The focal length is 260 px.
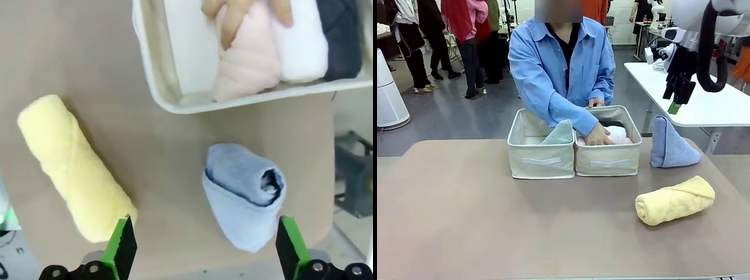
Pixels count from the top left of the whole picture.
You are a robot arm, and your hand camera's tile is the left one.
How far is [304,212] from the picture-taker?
0.419m

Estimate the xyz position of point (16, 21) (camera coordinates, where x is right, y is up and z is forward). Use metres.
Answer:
(-0.293, 0.204, 0.350)

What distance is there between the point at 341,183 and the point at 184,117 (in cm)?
119.2

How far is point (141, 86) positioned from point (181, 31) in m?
0.098

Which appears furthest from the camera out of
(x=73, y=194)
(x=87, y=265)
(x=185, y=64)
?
(x=185, y=64)

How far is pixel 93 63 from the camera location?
36.8 centimetres

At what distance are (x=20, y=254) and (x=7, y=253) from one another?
0.138 meters

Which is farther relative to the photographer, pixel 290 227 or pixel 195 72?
pixel 195 72

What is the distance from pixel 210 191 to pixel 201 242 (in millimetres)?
143

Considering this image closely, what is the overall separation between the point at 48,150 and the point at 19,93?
0.490ft

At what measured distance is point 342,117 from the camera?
130.0 cm

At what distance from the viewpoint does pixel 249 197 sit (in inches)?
9.27

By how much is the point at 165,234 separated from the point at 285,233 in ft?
1.117

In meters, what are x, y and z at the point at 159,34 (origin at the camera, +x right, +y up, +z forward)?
(-0.037, 0.143, 0.337)

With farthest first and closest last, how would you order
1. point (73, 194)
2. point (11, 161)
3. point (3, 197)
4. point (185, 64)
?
point (3, 197), point (11, 161), point (185, 64), point (73, 194)

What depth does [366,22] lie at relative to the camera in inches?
10.21

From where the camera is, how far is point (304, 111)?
0.383 metres

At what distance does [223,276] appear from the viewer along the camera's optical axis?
150.8 centimetres

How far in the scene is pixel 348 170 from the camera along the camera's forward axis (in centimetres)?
102.7

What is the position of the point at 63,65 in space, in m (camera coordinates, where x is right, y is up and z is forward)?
(-0.191, 0.116, 0.368)

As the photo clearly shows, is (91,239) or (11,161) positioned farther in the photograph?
(11,161)

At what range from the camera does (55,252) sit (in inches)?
17.27

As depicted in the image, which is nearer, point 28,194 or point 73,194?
point 73,194
